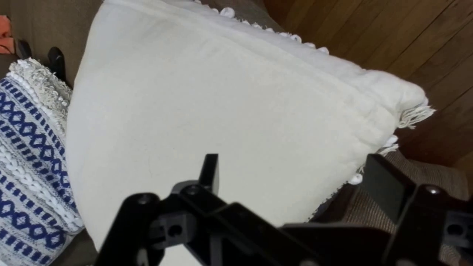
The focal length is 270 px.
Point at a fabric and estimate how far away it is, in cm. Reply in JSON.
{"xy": [40, 219], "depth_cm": 59.7}
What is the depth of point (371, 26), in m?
0.70
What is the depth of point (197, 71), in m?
0.29
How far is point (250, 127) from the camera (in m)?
0.27
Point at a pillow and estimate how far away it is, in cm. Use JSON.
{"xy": [199, 85], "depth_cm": 29.0}
